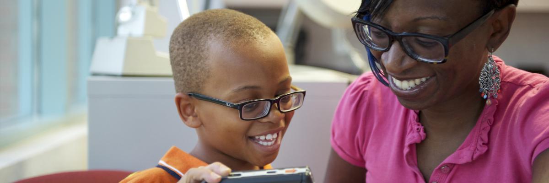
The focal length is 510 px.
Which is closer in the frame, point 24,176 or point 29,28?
point 24,176

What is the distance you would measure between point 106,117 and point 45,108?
1.27 m

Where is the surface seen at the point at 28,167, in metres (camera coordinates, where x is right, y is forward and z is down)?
(-0.74, 1.53, 0.23)

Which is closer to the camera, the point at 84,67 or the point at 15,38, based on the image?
the point at 15,38

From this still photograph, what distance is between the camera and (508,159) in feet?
2.52

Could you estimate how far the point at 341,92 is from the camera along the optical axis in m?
1.23

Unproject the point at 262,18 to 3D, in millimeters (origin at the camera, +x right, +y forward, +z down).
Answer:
(-100, 4250, -605)

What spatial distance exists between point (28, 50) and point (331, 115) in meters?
1.45

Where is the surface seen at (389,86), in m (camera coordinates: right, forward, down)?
(0.18, 0.81, -0.01)

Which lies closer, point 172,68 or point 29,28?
point 172,68

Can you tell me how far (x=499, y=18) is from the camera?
0.72m

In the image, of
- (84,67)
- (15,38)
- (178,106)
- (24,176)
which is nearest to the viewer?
(178,106)

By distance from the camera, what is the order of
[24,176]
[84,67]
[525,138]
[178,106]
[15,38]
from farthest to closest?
[84,67], [15,38], [24,176], [178,106], [525,138]

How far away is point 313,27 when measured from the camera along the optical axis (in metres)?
5.13

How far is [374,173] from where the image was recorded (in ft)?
3.06

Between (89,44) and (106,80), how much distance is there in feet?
6.44

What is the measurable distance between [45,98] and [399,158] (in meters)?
1.89

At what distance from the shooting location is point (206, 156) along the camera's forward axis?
0.89m

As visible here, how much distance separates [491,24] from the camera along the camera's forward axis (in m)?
0.72

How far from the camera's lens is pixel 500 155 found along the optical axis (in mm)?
779

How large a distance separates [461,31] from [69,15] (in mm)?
2201

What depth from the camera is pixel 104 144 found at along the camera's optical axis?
1.21 metres

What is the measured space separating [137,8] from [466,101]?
838 mm
